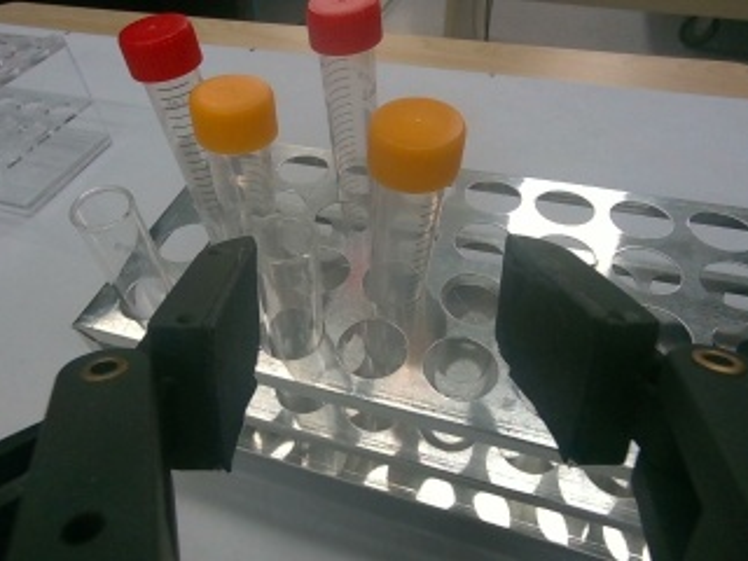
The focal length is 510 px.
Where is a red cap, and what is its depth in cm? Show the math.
Position in the image: (160, 43)
Edge pixels: (124, 59), (195, 36)
Apparent size = √((195 - 124)² + (59 - 36)²) = 75 px
True size ≈ 2.0 cm
Distance = focal length · true size / apparent size = 510 · 2.0 / 75 = 13.6 cm
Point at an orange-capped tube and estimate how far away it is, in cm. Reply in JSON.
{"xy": [232, 101], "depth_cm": 11.8}
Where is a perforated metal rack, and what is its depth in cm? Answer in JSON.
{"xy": [396, 414], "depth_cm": 12.5}
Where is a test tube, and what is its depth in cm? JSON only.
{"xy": [417, 132], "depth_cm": 10.5}
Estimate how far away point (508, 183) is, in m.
0.18
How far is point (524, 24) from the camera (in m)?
2.04
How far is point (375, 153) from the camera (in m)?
0.11
